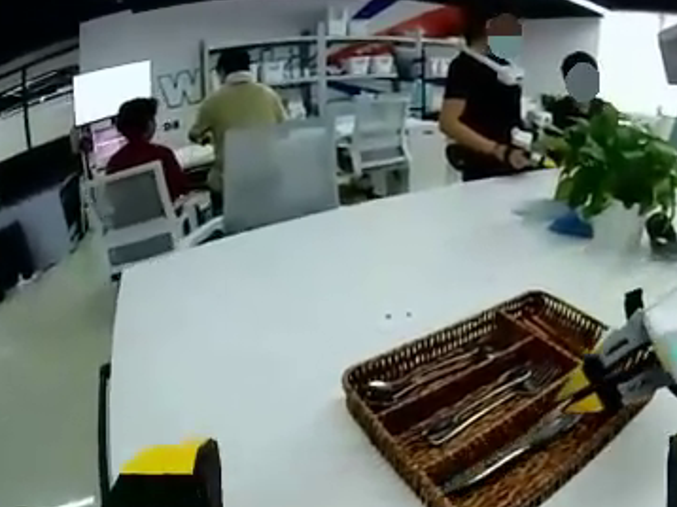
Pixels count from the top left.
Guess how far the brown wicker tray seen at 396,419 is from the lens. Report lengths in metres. 0.418 m
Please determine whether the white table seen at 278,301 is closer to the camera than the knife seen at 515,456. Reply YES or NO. NO
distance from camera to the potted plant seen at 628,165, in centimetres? 64.4 cm
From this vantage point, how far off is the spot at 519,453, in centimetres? 35.9 cm
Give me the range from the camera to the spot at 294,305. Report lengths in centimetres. 71.7 cm
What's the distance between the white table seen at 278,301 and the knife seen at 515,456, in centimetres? 49.7 cm
